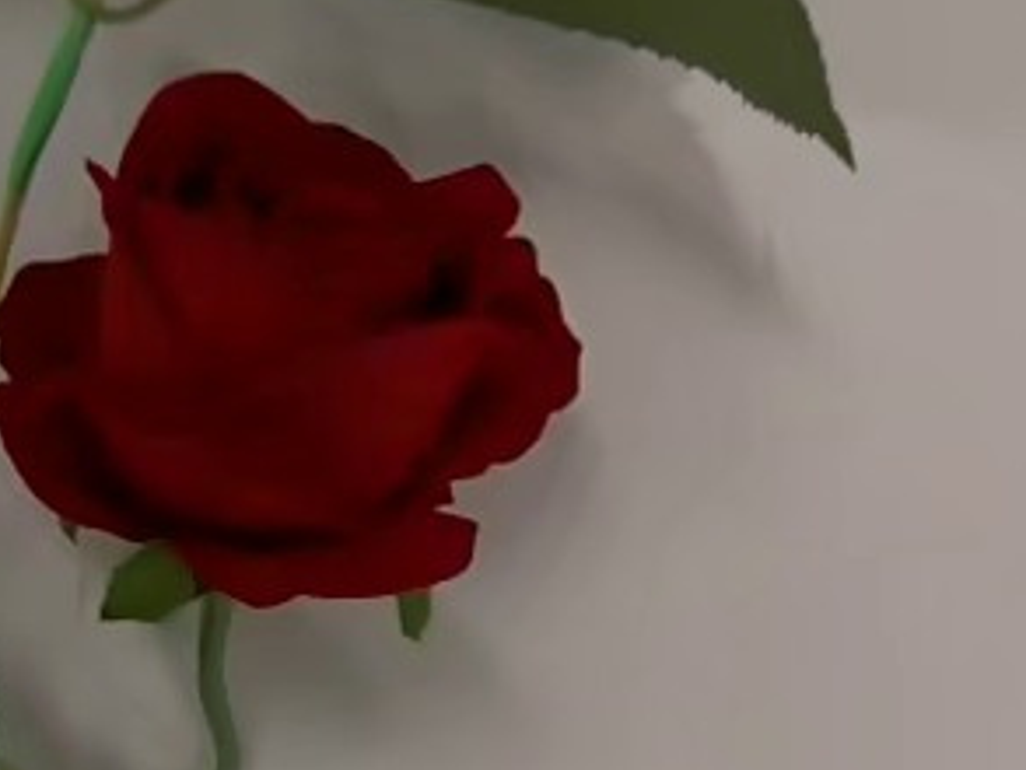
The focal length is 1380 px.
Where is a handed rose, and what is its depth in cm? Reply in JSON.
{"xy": [271, 351], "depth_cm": 19.3}
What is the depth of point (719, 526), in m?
0.26
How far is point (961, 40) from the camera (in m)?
0.26
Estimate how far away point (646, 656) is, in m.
0.26
